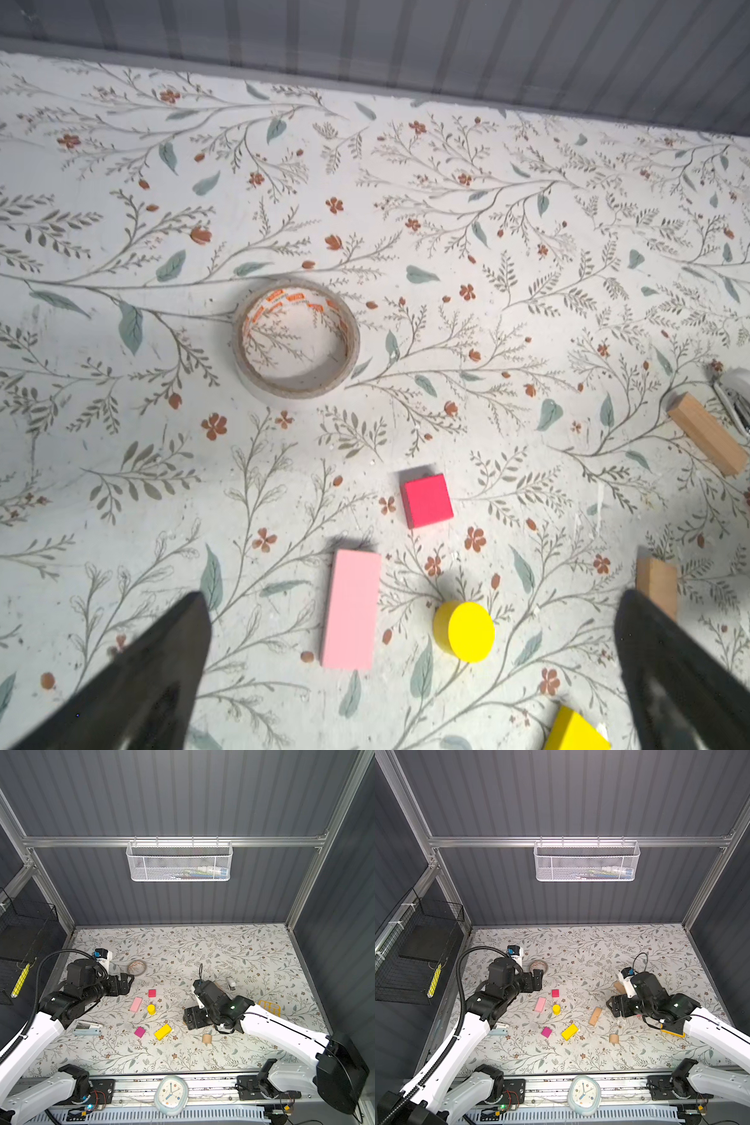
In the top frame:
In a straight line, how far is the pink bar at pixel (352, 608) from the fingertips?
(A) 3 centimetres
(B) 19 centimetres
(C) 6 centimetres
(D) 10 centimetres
(B)
